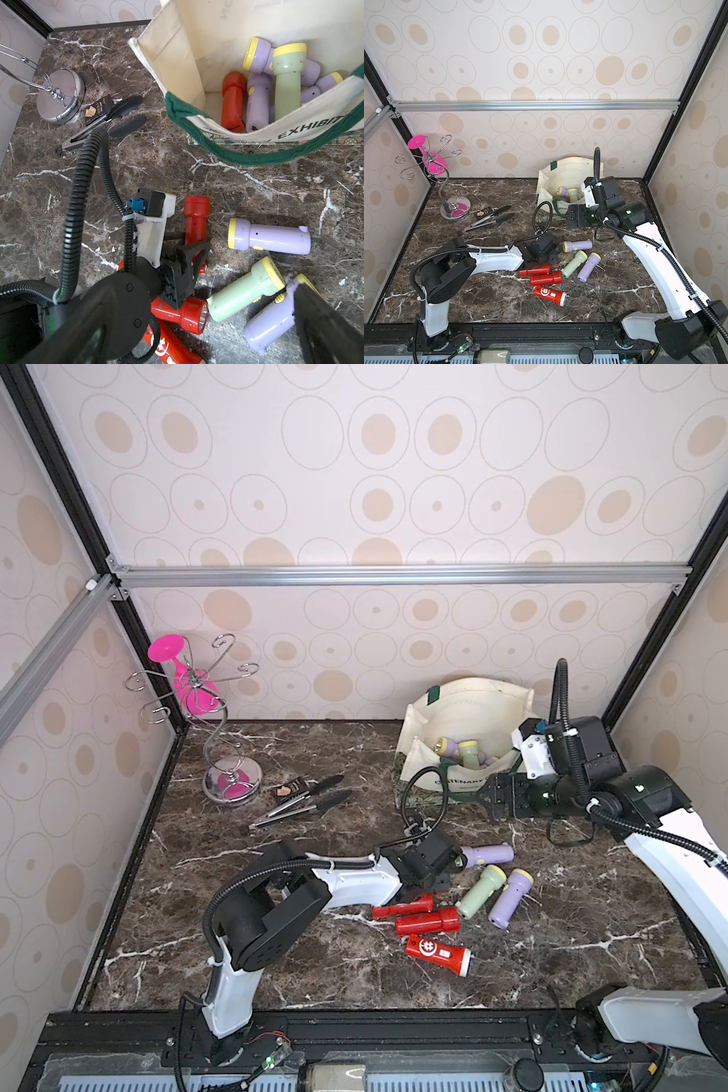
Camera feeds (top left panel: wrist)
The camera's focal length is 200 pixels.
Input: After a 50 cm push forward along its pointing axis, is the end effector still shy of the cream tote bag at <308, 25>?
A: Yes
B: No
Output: B
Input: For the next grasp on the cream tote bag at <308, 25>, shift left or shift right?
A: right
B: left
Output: A
